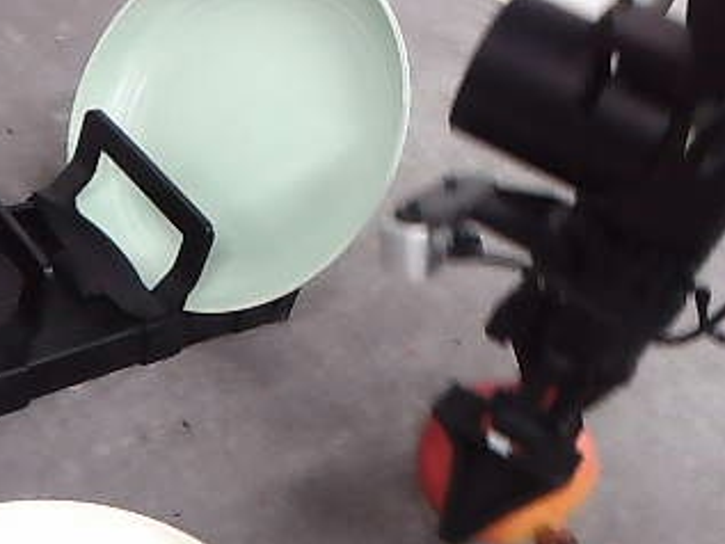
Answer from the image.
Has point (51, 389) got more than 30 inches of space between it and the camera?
Nope
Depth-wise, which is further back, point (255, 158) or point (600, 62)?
Point (255, 158)
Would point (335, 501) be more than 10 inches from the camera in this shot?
Yep
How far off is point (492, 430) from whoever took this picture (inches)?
17.4 inches
